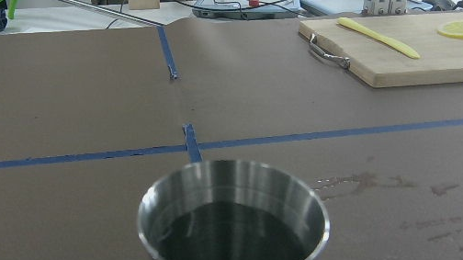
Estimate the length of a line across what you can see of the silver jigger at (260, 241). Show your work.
True size ≈ 5.3 cm
Edge pixels: (141, 241), (327, 241)
Size in the image = 327 - 141 = 186 px
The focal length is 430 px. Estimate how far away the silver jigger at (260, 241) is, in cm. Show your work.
Distance from the camera = focal length * true size / size in the image = 430 * 5.3 / 186 = 12.3 cm
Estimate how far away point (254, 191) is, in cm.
14.3
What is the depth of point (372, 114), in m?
0.42
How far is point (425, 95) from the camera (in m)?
0.45
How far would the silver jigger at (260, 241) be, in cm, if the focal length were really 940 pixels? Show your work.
Distance from the camera = focal length * true size / size in the image = 940 * 5.3 / 186 = 26.8 cm
